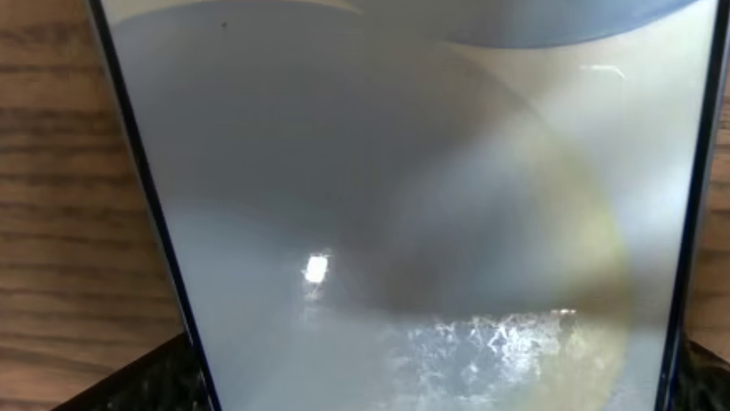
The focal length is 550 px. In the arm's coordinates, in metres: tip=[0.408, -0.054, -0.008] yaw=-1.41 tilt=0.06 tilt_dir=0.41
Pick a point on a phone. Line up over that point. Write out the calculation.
Phone: at (415, 44)
Going straight down, the gripper lands at: (438, 363)
Gap right in the picture ≈ -0.003 m
Gap up in the picture ≈ 0.057 m
Picture right, in the arm's axes = (cos(yaw), sin(yaw)) = (cos(-1.41), sin(-1.41)) = (0.160, -0.987)
Picture up, in the arm's axes = (-sin(yaw), cos(yaw)) = (0.987, 0.160)
Move = gap right × picture right + gap up × picture up = -0.003 × (0.160, -0.987) + 0.057 × (0.987, 0.160) = (0.056, 0.012) m
Goal = tip + move = (0.408, -0.054) + (0.056, 0.012) = (0.464, -0.042) m
Length of the move = √(0.056² + 0.012²) = 0.057 m
Lined up already (within 0.02 m)? 0.057 ≥ 0.02, so no
